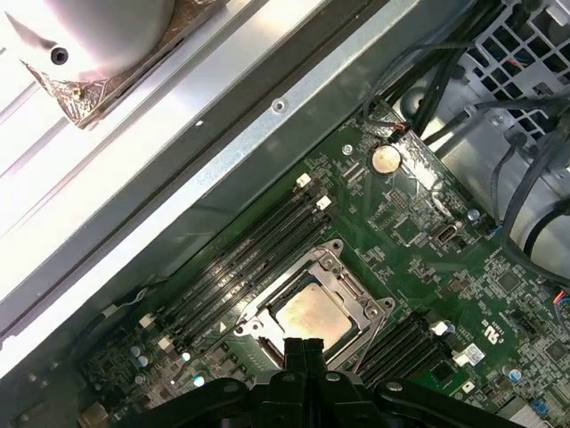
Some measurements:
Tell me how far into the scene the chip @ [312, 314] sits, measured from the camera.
approx. 24.7 cm
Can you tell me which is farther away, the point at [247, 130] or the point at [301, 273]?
the point at [301, 273]
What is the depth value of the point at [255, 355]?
approx. 25.7 cm
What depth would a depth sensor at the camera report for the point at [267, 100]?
approx. 11.0 cm
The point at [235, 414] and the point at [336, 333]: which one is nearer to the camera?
the point at [235, 414]
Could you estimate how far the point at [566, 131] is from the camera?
approx. 17.9 cm
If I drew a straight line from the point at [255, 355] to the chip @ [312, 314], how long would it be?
approx. 5.3 cm
